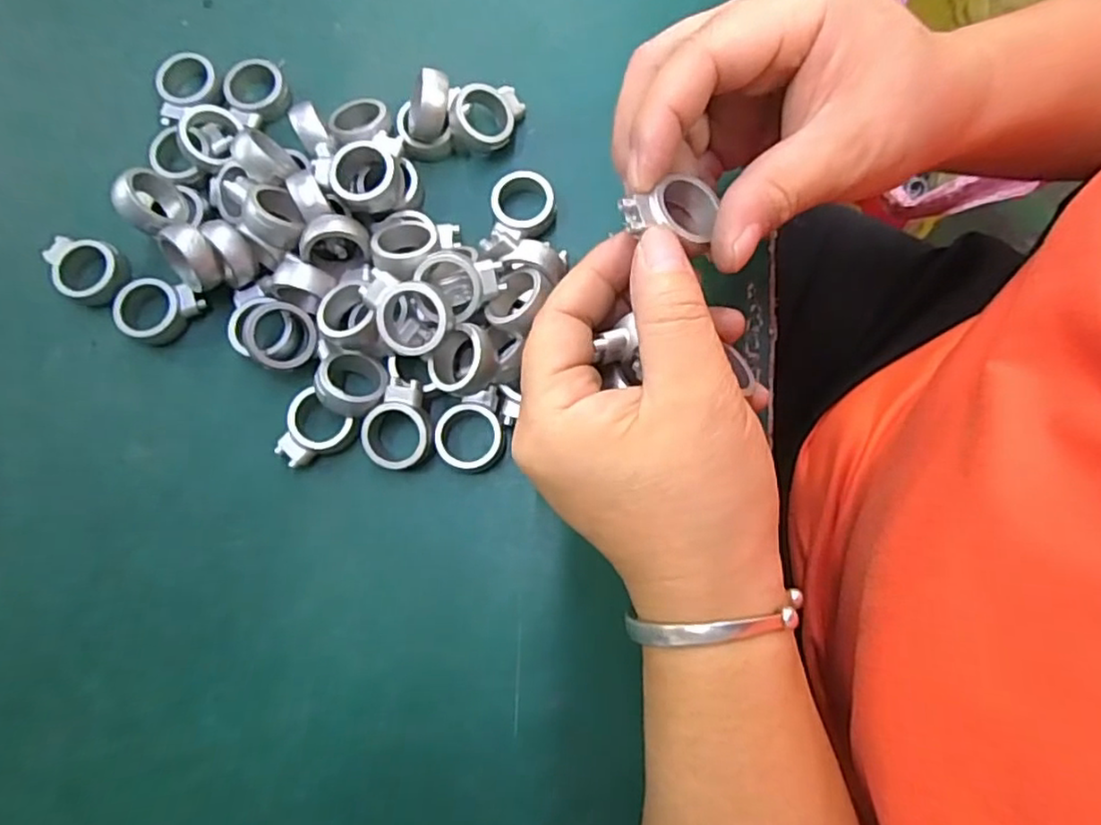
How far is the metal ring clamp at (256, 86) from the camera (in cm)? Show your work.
Edge pixels: (222, 90), (289, 91)
Real size ~ 2.9 cm
Size in the image = sqrt((289 - 222)**2 + (91 - 90)**2) = 67 px
Focal length ~ 650 px
Depth = focal length * real size / size in the image = 650 * 2.9 / 67 = 28.1 cm
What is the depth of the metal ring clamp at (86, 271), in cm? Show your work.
Edge pixels: (44, 262), (127, 262)
Real size ~ 3.4 cm
Size in the image = 127 - 44 = 83 px
Depth = focal length * real size / size in the image = 650 * 3.4 / 83 = 26.6 cm
